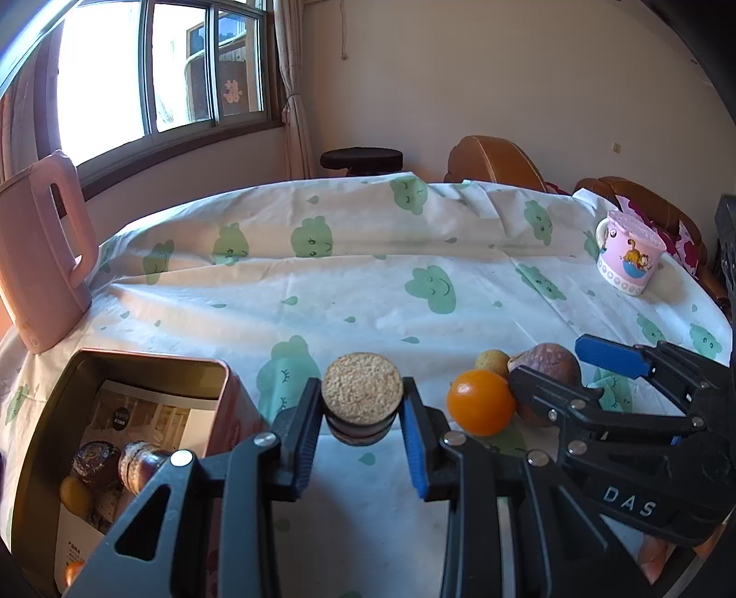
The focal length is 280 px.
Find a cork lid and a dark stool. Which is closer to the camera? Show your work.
Cork lid: pixel (361, 385), depth ~ 10.6 cm
Dark stool: pixel (361, 160), depth ~ 170.4 cm
Compare the depths: 10.6 < 170.4
Closer: cork lid
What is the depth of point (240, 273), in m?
0.258
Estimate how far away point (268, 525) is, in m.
0.049
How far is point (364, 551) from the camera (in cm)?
9.5
